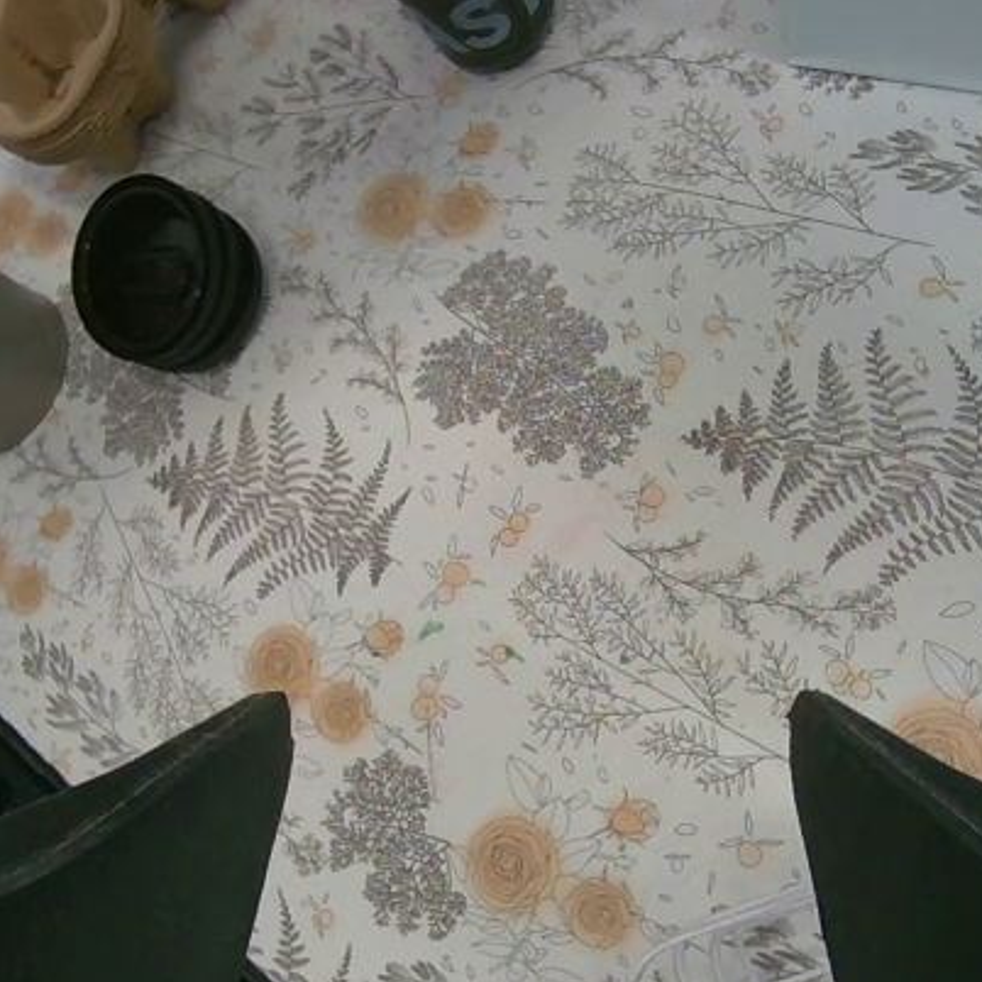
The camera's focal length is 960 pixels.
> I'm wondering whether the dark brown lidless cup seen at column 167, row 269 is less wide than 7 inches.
yes
